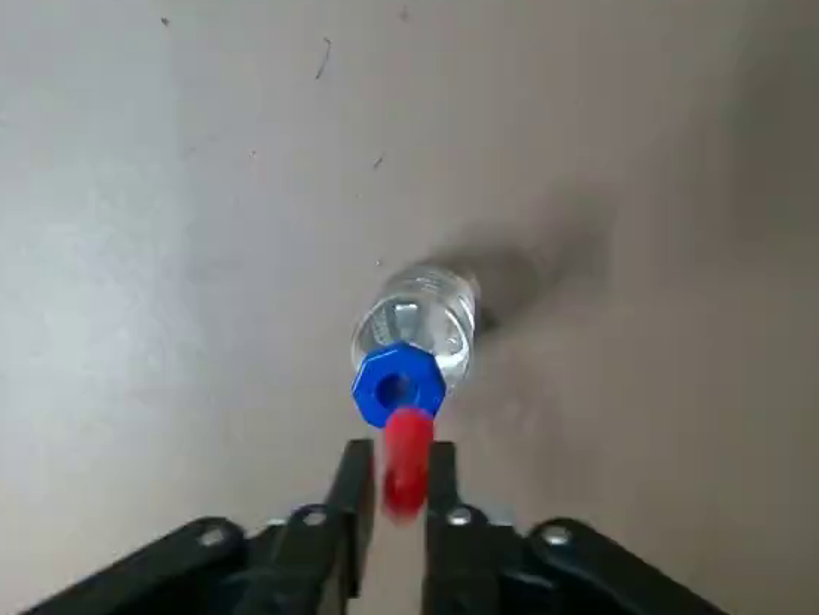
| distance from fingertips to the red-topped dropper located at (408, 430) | 1.3 cm |
